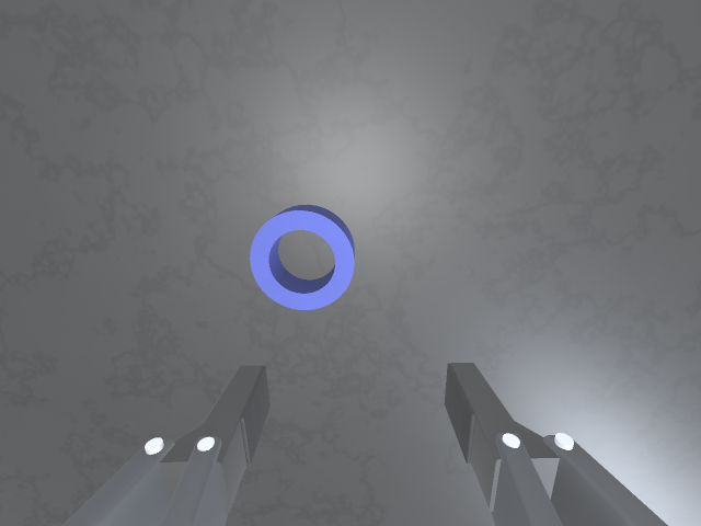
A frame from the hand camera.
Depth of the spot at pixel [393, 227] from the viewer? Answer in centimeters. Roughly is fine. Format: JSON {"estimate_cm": 17}
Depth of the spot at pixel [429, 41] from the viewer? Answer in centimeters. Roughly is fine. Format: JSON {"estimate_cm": 15}
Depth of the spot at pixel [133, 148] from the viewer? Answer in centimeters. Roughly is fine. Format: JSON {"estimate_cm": 16}
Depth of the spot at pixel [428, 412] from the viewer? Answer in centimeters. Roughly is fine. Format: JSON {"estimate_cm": 21}
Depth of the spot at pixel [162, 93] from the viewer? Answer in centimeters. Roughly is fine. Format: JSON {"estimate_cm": 15}
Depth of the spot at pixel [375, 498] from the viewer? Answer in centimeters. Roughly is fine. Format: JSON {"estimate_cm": 23}
